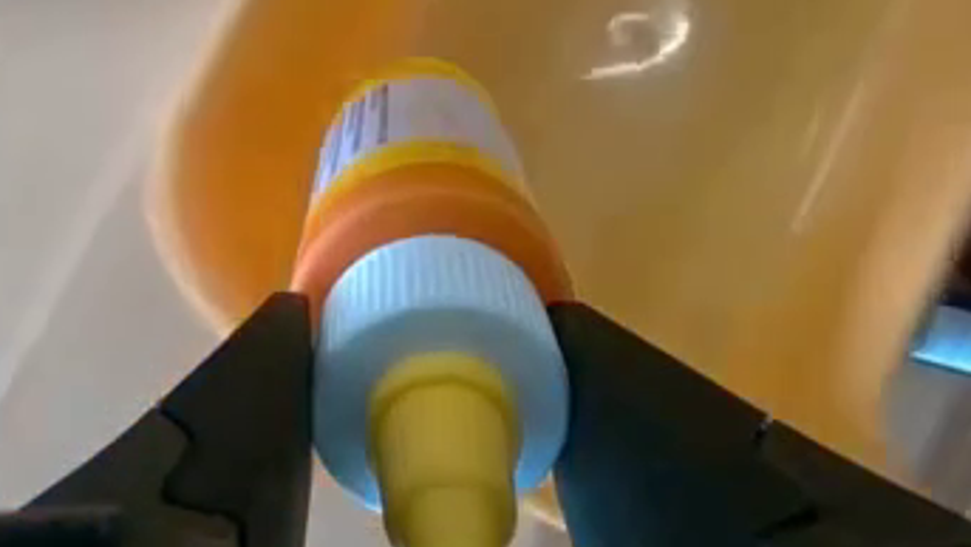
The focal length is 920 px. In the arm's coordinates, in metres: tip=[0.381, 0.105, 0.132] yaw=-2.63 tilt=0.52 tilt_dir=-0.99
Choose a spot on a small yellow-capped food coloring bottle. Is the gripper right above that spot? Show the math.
Small yellow-capped food coloring bottle: at (431, 310)
Spot straight below the gripper: (457, 349)
Gap right in the picture ≈ -0.003 m
Gap up in the picture ≈ 0.004 m
Picture right, in the arm's axes = (cos(yaw), sin(yaw)) = (cos(-2.63), sin(-2.63)) = (-0.872, -0.490)
Picture up, in the arm's axes = (-sin(yaw), cos(yaw)) = (0.490, -0.872)
Move = gap right × picture right + gap up × picture up = -0.003 × (-0.872, -0.490) + 0.004 × (0.490, -0.872) = (0.005, -0.002) m
New position = tip + move = (0.381, 0.105) + (0.005, -0.002) = (0.386, 0.103) m
Length of the move = √(0.005² + (-0.002)²) = 0.005 m
Lined up (within 0.02 m)? 0.005 < 0.02, so yes
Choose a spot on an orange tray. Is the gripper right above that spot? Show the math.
Orange tray: at (791, 41)
Spot straight below the gripper: (457, 349)
Gap right in the picture ≈ 0.091 m
Gap up in the picture ≈ 0.076 m
Picture right, in the arm's axes = (cos(yaw), sin(yaw)) = (cos(-2.63), sin(-2.63)) = (-0.872, -0.490)
Picture up, in the arm's axes = (-sin(yaw), cos(yaw)) = (0.490, -0.872)
Move = gap right × picture right + gap up × picture up = 0.091 × (-0.872, -0.490) + 0.076 × (0.490, -0.872) = (-0.042, -0.111) m
New position = tip + move = (0.381, 0.105) + (-0.042, -0.111) = (0.339, -0.006) m
Length of the move = √((-0.042)² + (-0.111)²) = 0.119 m
Lined up (within 0.02 m)? 0.119 ≥ 0.02, so no
